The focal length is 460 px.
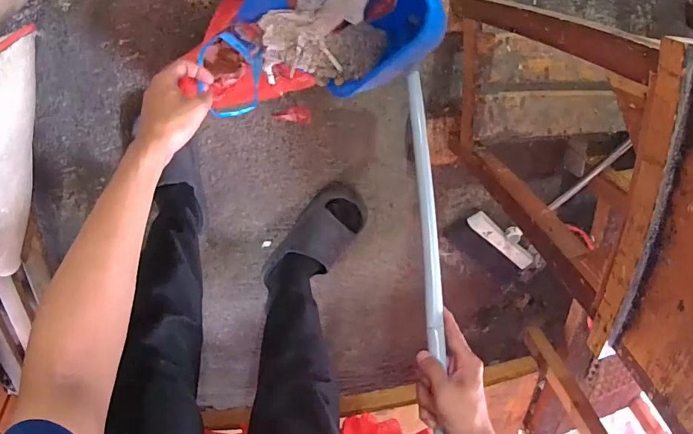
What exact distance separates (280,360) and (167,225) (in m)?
0.30

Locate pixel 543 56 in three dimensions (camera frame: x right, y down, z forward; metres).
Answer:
(0.338, -0.267, 0.696)

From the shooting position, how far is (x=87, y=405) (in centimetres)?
26.0

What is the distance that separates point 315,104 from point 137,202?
531mm

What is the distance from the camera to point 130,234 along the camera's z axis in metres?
0.37

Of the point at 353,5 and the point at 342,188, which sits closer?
the point at 353,5

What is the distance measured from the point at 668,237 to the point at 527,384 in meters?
0.85

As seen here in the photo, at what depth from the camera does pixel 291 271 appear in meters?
0.88

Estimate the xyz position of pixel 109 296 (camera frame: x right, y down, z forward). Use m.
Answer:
(-0.189, 0.066, 0.331)

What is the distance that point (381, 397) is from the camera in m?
0.99

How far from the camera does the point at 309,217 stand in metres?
0.93

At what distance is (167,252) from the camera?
72.7 centimetres

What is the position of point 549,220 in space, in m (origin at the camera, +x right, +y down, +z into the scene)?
(0.271, 0.007, 0.570)

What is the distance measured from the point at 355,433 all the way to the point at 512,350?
2.084ft

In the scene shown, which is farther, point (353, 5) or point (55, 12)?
point (55, 12)

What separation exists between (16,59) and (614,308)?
83.1cm

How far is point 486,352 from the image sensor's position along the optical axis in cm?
124.0

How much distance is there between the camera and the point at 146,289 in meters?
0.67

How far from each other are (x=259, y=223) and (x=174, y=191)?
0.698 ft

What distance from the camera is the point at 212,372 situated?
1.13 m
